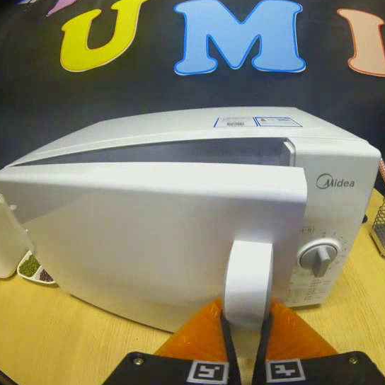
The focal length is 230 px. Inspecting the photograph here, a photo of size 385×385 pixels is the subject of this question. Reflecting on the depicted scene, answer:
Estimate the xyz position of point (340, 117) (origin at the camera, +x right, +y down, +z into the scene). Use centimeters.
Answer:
(39.3, -25.3, 52.0)

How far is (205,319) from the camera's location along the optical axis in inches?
4.12

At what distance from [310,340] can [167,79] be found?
65.9 centimetres

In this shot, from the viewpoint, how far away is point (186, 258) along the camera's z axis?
0.14m

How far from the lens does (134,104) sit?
601 millimetres

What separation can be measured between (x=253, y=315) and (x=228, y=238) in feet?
0.16

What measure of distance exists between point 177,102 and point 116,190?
53.1cm

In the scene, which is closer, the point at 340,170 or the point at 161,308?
the point at 340,170

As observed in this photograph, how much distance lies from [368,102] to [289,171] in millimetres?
637

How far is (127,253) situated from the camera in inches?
6.31

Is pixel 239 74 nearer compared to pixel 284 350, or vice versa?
pixel 284 350

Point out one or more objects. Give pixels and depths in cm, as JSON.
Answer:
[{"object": "white microwave", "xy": [184, 228], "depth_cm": 12.9}, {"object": "dial", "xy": [318, 257], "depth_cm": 17.8}, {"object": "door handle", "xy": [248, 282], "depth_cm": 10.0}]

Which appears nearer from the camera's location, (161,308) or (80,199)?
(80,199)

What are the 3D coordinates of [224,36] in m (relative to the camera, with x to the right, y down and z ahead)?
(0.050, -0.479, 0.479)

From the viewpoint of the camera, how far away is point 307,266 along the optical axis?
0.629 ft

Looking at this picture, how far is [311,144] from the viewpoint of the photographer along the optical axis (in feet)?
0.47

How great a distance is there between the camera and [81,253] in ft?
0.62

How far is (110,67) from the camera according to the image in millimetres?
555
